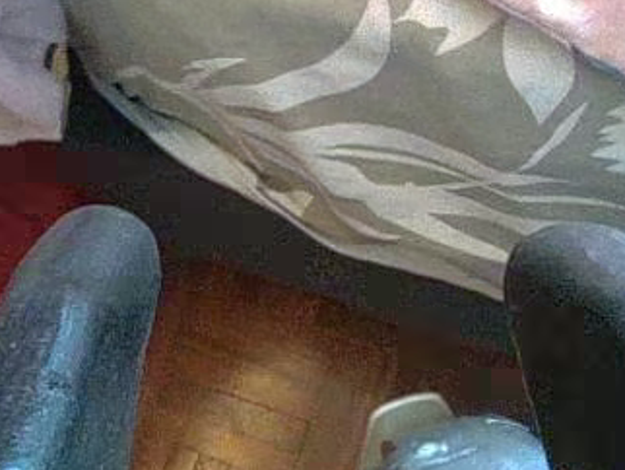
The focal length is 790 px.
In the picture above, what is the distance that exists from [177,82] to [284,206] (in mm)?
103

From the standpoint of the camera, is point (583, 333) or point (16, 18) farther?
point (16, 18)

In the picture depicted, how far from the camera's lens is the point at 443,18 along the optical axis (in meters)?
0.28

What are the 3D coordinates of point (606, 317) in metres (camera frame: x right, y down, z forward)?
(0.029, 0.008, 0.081)

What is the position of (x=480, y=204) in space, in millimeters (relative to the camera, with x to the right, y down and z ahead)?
(73, -14, 352)

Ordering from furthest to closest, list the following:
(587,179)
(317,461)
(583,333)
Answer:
(317,461) → (587,179) → (583,333)

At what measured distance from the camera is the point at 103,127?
0.45 m

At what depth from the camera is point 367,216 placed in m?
0.38

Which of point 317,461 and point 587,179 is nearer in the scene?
point 587,179

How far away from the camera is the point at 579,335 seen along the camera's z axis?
8.6 centimetres

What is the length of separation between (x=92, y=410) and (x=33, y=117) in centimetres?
31.7

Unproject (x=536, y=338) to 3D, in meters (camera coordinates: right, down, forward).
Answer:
(0.027, 0.013, 0.097)

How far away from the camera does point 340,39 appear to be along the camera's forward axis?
0.30 meters

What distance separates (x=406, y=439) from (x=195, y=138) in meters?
0.21

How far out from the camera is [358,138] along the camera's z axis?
33.8 cm

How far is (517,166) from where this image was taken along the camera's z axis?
319 mm

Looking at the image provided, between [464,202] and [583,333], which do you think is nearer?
[583,333]

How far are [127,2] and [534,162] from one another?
17.9 cm

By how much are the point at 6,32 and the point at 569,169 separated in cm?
23.9

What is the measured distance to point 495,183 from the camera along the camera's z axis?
33.4cm

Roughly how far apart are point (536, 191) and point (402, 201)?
2.45 inches

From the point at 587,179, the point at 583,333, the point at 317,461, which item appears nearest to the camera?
the point at 583,333

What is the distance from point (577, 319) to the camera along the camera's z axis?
0.09 m
